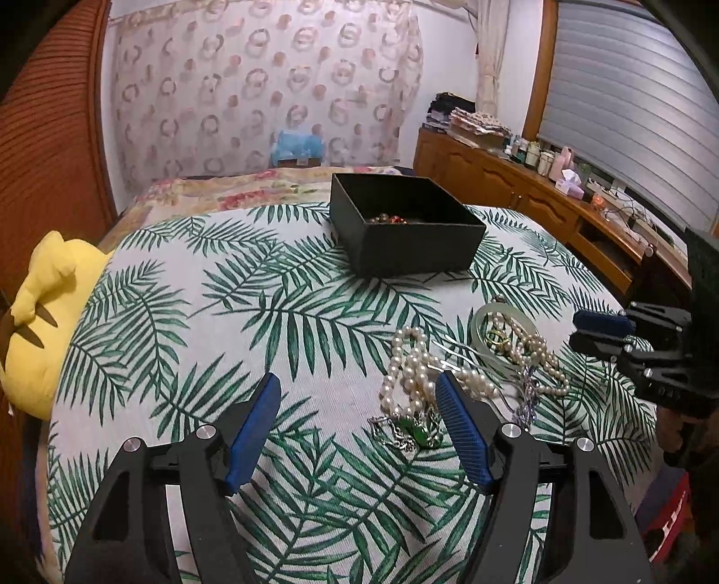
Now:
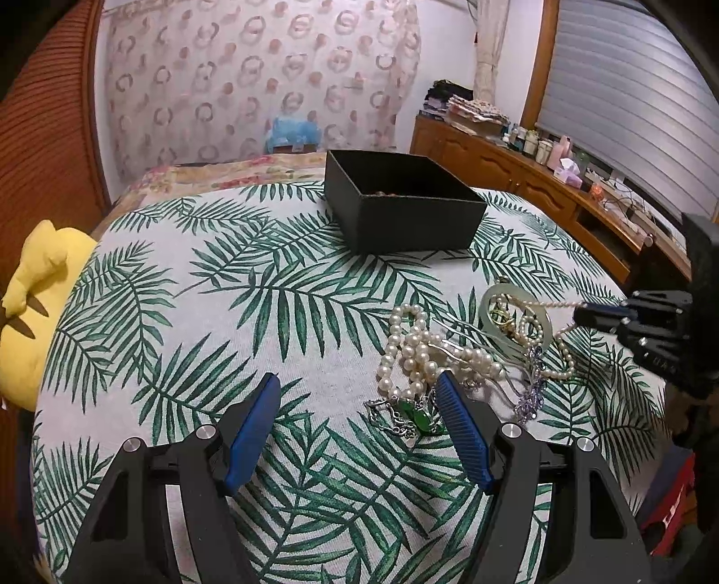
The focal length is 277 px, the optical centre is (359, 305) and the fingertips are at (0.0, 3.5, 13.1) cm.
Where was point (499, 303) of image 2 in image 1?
[496, 322]
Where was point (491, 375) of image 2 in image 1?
[485, 394]
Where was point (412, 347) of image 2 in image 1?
[412, 368]
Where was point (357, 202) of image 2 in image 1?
[361, 229]
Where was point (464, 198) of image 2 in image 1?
[464, 222]
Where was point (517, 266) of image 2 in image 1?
[515, 285]
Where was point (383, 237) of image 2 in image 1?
[387, 261]
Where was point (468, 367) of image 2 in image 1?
[465, 386]
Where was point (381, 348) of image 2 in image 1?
[384, 369]
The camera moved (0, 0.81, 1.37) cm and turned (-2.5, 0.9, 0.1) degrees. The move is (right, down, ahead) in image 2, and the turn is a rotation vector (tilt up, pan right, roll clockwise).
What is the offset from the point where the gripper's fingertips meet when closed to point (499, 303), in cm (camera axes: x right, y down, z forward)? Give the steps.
Match in image 1: (496, 322)
Lens distortion: small
Corrected for the turn = (496, 322) rotated by (2.5, -0.9, -0.1) degrees = (490, 310)
Disparity in x = 490 - 499 = -9 px, too small to triangulate
Estimated depth ≈ 21.8 cm
Right of the camera ≈ 12.1 cm
Down from the camera ≈ -0.3 cm
Offset = (right, down, depth) - fingertips = (12.1, -0.3, 21.8) - (0.0, 3.5, 13.1) = (12.1, -3.8, 8.7) cm
Would the fingertips close on that exact spot? no
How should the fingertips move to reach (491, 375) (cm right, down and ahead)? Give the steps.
Match in image 1: (485, 394)
Lens distortion: too large to triangulate
Estimated depth ≈ 15.2 cm
Right of the camera ≈ 8.1 cm
Down from the camera ≈ 4.3 cm
Offset = (right, down, depth) - fingertips = (8.1, 4.3, 15.2) - (0.0, 3.5, 13.1) = (8.1, 0.8, 2.1) cm
Would the fingertips close on that exact spot? no
